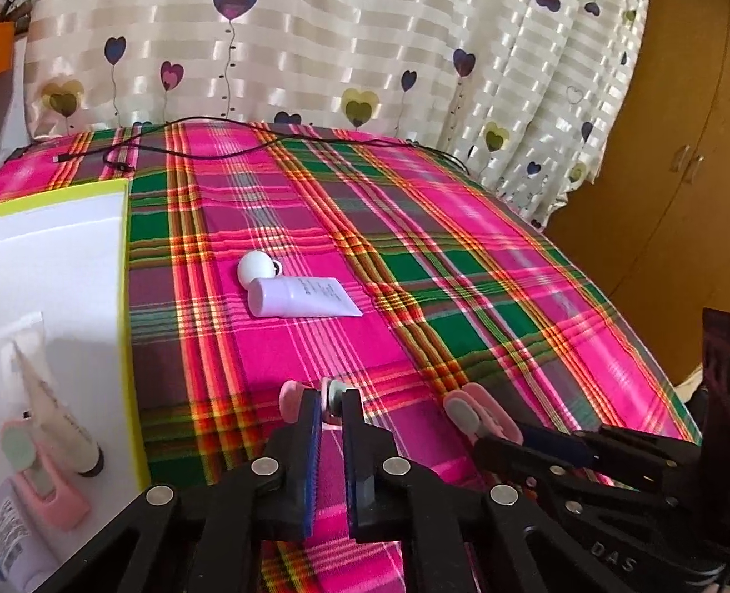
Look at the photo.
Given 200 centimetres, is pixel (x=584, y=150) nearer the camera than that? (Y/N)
Y
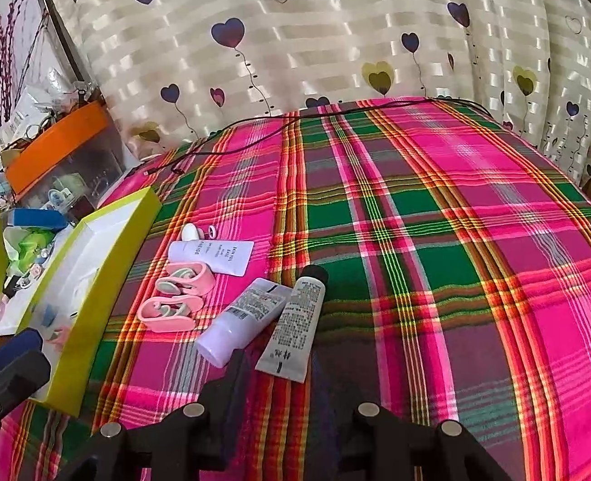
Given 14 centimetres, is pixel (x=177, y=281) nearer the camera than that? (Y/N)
N
